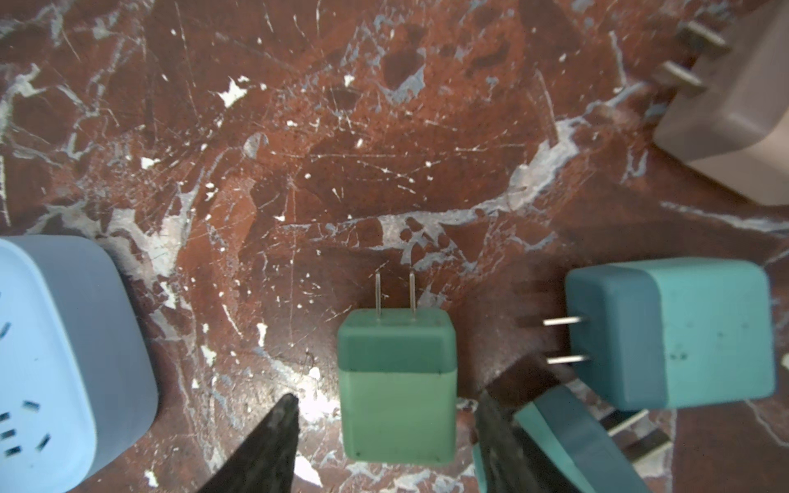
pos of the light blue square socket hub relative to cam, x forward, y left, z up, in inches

4.1, 4.7, -1.6

